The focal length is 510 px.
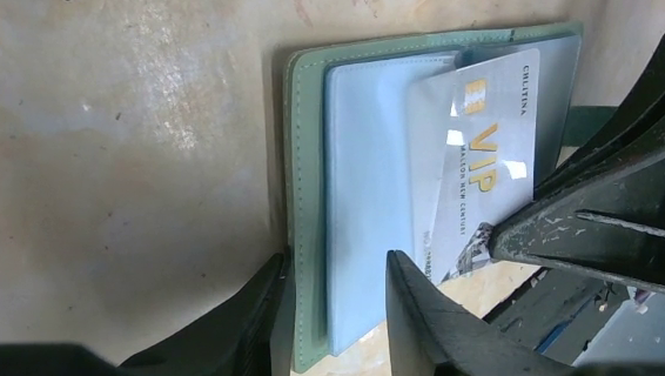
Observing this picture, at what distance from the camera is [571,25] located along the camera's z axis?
0.718 feet

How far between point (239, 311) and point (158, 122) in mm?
47

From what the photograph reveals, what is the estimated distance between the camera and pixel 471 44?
17.5 centimetres

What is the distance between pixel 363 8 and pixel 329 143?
40mm

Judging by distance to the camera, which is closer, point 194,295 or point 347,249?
point 194,295

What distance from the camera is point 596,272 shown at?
20.3cm

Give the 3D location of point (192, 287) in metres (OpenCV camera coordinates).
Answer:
(-0.037, 0.026, 0.134)

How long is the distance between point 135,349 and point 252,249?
0.129ft

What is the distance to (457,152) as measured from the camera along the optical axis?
17.7cm

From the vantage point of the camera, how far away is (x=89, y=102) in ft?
0.34

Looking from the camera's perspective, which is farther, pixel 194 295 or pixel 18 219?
pixel 194 295

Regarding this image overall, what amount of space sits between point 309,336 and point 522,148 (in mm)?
111

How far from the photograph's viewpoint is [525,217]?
0.20 metres

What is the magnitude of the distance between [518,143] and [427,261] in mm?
60

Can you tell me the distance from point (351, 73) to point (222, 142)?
4.0 cm

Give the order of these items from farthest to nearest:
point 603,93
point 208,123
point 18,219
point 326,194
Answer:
point 603,93 → point 326,194 → point 208,123 → point 18,219

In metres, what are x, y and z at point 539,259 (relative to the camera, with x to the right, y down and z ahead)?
(0.083, 0.029, 0.202)

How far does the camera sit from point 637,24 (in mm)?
282

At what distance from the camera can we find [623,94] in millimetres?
299

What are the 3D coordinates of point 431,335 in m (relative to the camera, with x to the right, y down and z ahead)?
(0.017, 0.025, 0.084)

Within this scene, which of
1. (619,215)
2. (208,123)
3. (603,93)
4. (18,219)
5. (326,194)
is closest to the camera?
(18,219)

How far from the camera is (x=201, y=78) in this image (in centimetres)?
11.8
